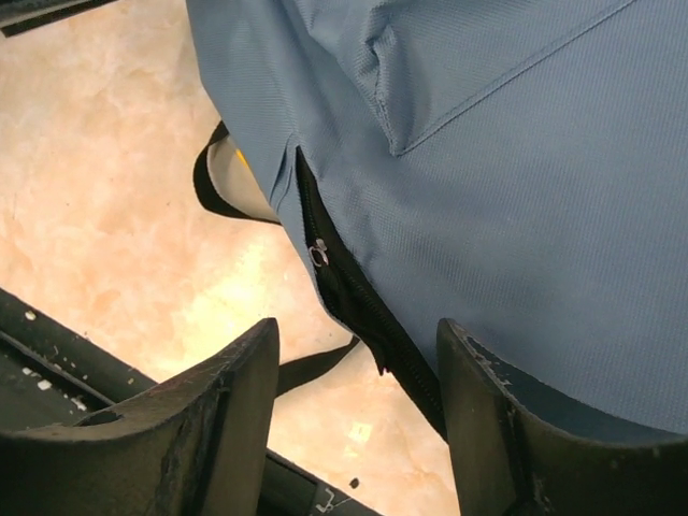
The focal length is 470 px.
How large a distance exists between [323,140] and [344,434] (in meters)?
0.167

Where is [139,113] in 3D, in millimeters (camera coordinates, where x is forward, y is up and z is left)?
(316, 96, 136)

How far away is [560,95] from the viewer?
0.475 ft

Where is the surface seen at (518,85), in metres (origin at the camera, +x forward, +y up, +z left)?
(0.151, 0.057, -0.058)

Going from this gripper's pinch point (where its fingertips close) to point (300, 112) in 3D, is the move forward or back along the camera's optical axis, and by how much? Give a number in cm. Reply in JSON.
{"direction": "forward", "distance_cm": 3.7}

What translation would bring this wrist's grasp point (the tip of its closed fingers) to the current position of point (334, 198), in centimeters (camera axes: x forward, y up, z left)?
(2.4, 4.4, 0.8)

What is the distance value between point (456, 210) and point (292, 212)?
0.069 meters

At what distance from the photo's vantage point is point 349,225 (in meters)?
0.171

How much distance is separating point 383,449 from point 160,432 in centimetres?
21.3

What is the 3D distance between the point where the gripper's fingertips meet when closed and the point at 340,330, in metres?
0.119

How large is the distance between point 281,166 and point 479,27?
0.099 m

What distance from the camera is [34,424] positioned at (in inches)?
13.02

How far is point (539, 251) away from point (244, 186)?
19.5cm

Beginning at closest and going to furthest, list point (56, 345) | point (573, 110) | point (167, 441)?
point (167, 441) < point (573, 110) < point (56, 345)

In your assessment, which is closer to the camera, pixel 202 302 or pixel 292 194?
pixel 292 194

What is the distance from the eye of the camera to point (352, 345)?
0.261 m

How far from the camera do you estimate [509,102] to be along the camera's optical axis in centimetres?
15.2

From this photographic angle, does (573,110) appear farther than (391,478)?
No

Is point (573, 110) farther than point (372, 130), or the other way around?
point (372, 130)

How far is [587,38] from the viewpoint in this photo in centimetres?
14.4

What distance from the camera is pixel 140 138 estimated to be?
0.315 meters

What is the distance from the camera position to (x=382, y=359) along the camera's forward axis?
149mm

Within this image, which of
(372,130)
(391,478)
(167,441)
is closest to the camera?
(167,441)

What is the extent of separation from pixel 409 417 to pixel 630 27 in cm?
20.2

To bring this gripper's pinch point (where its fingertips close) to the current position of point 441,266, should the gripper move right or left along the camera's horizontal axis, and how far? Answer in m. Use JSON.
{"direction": "right", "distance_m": 0.028}

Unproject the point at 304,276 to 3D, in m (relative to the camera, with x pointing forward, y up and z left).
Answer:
(0.273, -0.011, 0.022)

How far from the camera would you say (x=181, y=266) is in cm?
30.1
